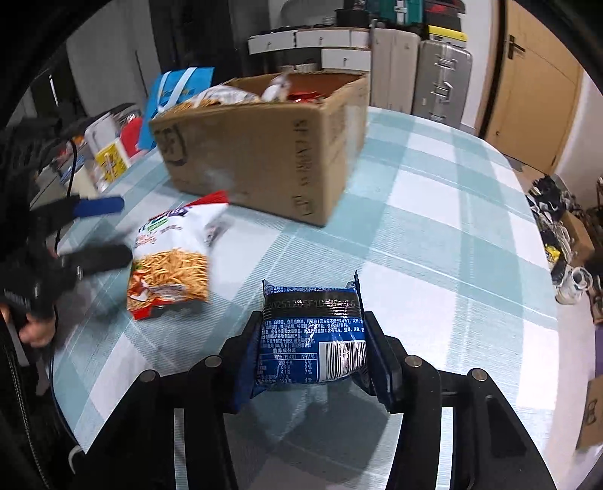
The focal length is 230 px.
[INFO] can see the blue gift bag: yes
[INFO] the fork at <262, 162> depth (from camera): fork not visible
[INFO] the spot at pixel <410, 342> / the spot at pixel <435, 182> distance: 21.5 centimeters
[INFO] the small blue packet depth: 9.6 centimeters
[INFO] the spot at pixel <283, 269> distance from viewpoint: 18.6 centimeters
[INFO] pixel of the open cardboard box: <263, 147>
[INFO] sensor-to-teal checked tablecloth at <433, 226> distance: 21.0 centimeters
